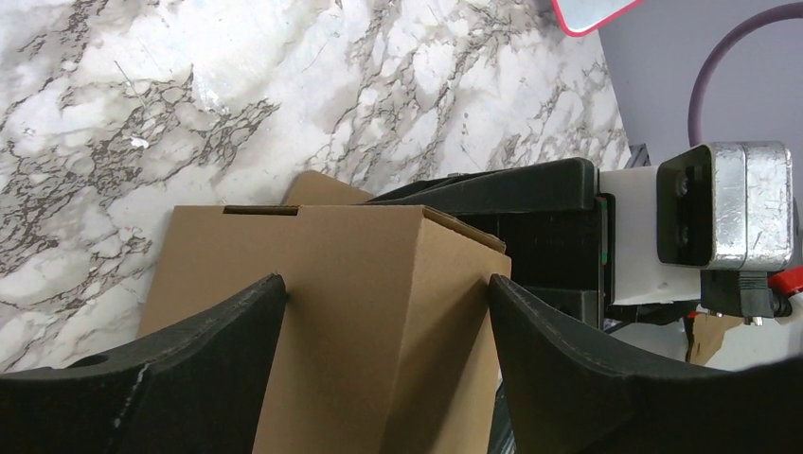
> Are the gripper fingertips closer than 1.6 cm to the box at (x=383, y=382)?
Nope
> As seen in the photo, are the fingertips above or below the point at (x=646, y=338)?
Above
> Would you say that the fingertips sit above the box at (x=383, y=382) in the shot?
Yep
